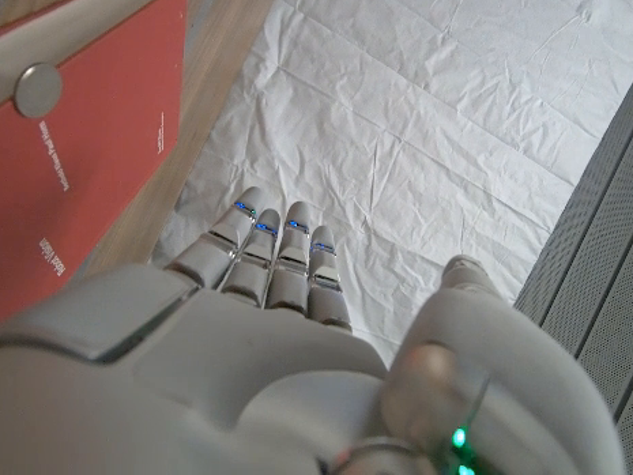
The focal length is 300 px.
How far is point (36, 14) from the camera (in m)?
0.157
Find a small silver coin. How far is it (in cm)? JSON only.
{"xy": [37, 89], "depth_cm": 13.2}
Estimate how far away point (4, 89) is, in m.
0.128
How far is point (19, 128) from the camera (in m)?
0.135
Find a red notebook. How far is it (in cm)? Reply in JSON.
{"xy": [27, 218], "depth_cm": 16.6}
